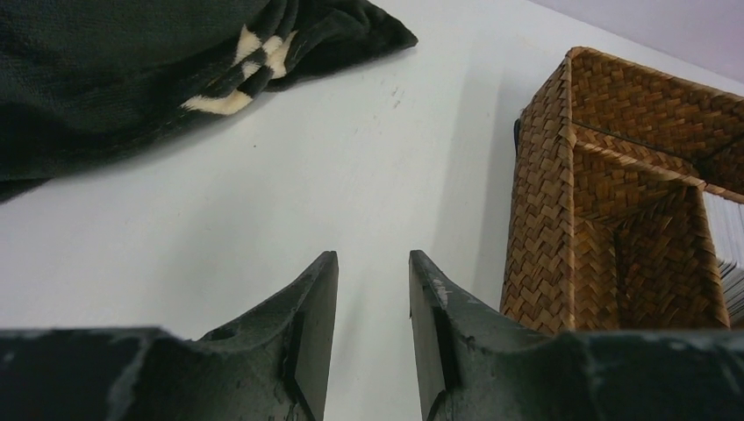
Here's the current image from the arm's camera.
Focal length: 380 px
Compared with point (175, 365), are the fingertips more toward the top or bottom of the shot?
Top.
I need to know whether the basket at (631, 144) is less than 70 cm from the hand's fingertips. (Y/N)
Y.
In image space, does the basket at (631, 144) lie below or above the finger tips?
Above.
